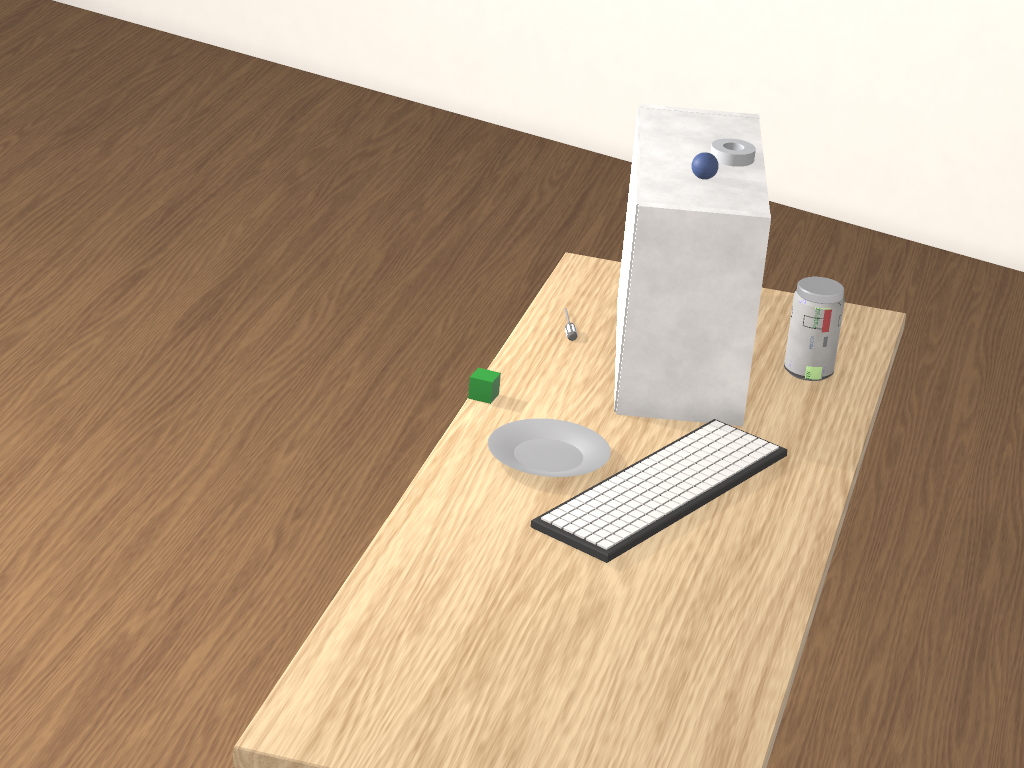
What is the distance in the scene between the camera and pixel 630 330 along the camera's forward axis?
3521mm

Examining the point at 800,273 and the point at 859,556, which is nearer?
the point at 859,556

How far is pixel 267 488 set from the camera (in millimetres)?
4673

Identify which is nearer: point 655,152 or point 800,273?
point 655,152

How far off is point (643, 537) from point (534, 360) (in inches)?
21.89

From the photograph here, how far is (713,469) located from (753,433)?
17.0 cm

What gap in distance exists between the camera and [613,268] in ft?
13.34

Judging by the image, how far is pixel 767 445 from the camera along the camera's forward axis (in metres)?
3.50

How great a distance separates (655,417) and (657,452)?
13.5 cm

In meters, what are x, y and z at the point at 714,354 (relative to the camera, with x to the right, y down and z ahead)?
(0.296, -0.043, 3.531)

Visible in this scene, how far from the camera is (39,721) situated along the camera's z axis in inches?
154.66

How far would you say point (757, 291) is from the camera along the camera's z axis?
11.428ft

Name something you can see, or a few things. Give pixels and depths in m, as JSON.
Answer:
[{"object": "keyboard", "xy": [658, 490], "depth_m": 3.349}, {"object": "ball", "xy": [705, 165], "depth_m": 3.522}]

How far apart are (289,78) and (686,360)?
344.3cm

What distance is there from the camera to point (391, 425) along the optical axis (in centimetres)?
494.6

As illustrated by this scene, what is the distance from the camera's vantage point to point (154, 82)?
6.65 m

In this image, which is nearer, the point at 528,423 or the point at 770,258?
the point at 528,423

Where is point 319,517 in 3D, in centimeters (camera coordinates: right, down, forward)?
(-36.5, 25.3, 458.9)
